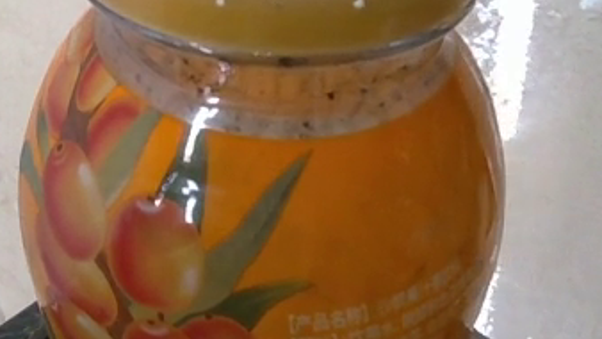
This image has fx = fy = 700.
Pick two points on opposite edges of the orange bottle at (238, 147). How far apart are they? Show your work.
True size ≈ 5.5 cm
Opposite edges: (27, 132), (501, 166)
Apparent size = √((501 − 27)² + (166 − 132)²) = 475 px
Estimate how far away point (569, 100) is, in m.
0.319
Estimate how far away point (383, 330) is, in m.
0.073
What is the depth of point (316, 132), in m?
0.065
